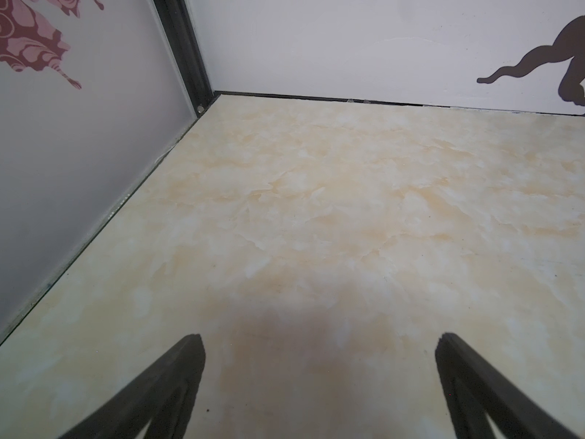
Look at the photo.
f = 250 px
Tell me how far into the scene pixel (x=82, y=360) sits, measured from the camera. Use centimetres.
18.0 cm
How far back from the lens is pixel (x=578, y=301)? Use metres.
0.162 m
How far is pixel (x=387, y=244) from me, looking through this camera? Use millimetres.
209 mm
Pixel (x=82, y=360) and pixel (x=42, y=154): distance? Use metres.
0.197 m
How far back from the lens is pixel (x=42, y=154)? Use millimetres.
263 mm
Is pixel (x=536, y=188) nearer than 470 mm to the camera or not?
Yes
